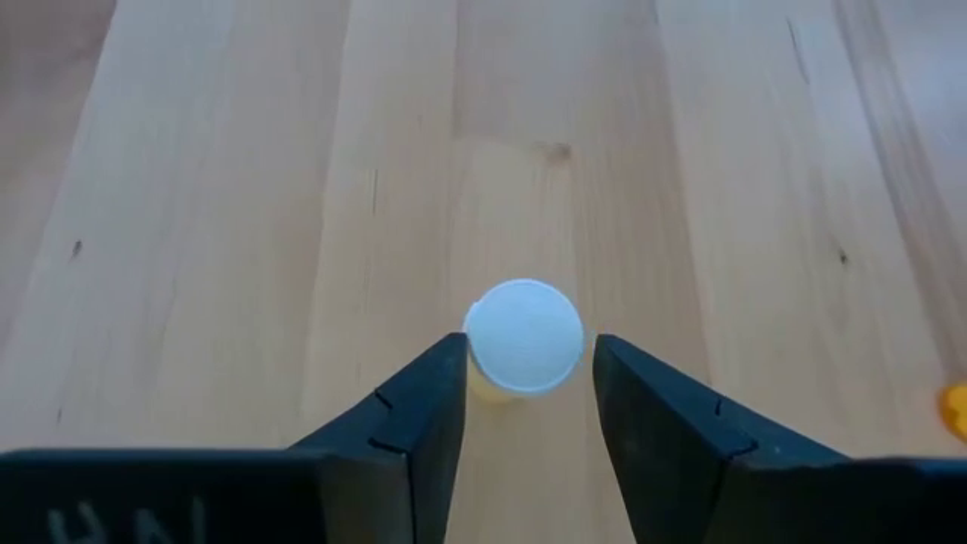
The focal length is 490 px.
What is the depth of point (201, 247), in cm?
17.4
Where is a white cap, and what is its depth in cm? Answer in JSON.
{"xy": [522, 322], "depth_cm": 11.2}
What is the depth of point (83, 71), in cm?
19.2
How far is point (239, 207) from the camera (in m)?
0.181
